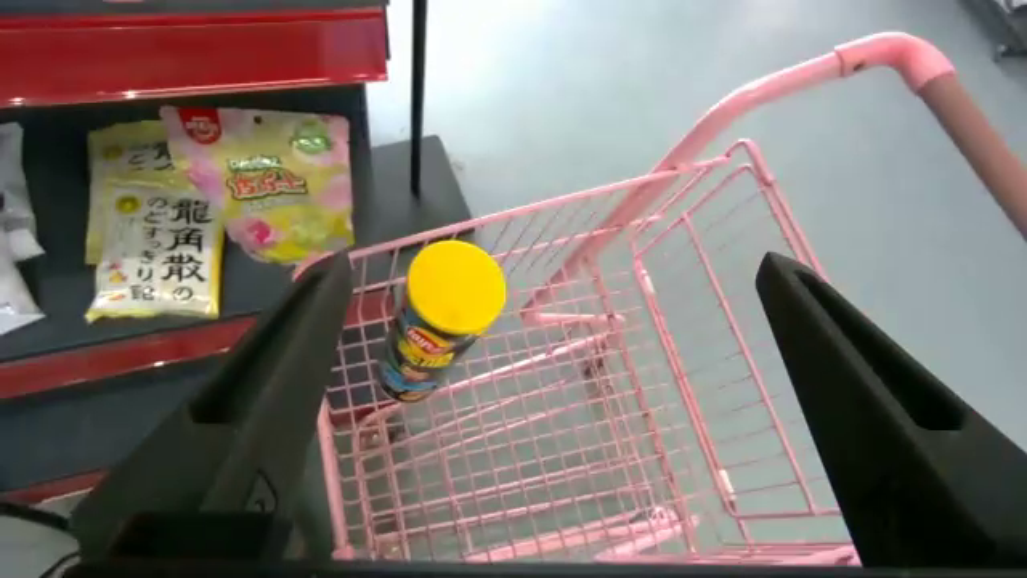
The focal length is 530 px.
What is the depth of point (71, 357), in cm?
56.1
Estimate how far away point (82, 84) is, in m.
0.261
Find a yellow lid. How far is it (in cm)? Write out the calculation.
Position in the image: (454, 278)
Endpoints: (408, 288), (504, 288)
Size in pixels = 504 - 408 = 96 px
Physical size: about 6.5 cm
Depth = focal length * physical size / size in pixels = 530 * 6.5 / 96 = 35.9 cm
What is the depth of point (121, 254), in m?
0.572
